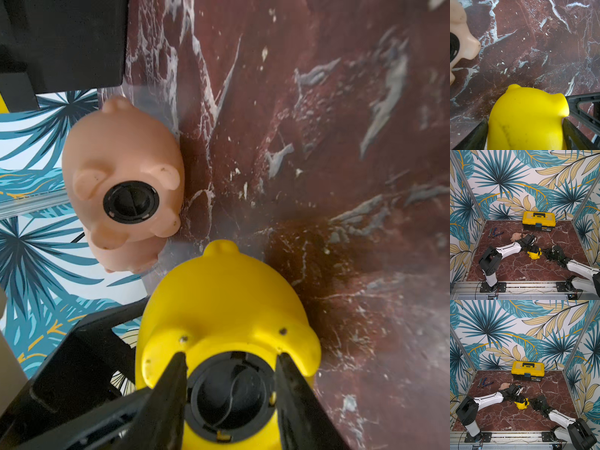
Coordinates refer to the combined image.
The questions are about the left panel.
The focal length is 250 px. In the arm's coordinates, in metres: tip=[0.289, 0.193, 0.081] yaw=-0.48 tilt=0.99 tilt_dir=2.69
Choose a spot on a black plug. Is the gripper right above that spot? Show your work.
Black plug: at (230, 392)
Where the gripper would land: (276, 336)
Offset right in the image ≈ -0.005 m
Offset up in the image ≈ -0.029 m
Image right, in the arm's axes = (cos(yaw), sin(yaw)) = (cos(-0.48), sin(-0.48)) = (0.887, -0.462)
Image up, in the arm's axes = (-sin(yaw), cos(yaw)) = (0.462, 0.887)
Move = offset right × image right + offset up × image up = -0.005 × (0.887, -0.462) + (-0.029) × (0.462, 0.887) = (-0.018, -0.023) m
Goal = tip + move = (0.289, 0.193) + (-0.018, -0.023) = (0.271, 0.170) m
Length of the move = √((-0.018)² + (-0.023)²) = 0.029 m
Lined up (within 0.02 m)? 0.029 ≥ 0.02, so no
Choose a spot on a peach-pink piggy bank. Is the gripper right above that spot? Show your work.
Peach-pink piggy bank: at (125, 156)
Where the gripper would land: (276, 336)
Offset right in the image ≈ -0.150 m
Offset up in the image ≈ 0.040 m
Image right, in the arm's axes = (cos(yaw), sin(yaw)) = (cos(-0.48), sin(-0.48)) = (0.887, -0.462)
Image up, in the arm's axes = (-sin(yaw), cos(yaw)) = (0.462, 0.887)
Move = offset right × image right + offset up × image up = -0.150 × (0.887, -0.462) + 0.040 × (0.462, 0.887) = (-0.115, 0.105) m
Goal = tip + move = (0.289, 0.193) + (-0.115, 0.105) = (0.174, 0.298) m
Length of the move = √((-0.115)² + 0.105²) = 0.156 m
Lined up (within 0.02 m)? 0.156 ≥ 0.02, so no
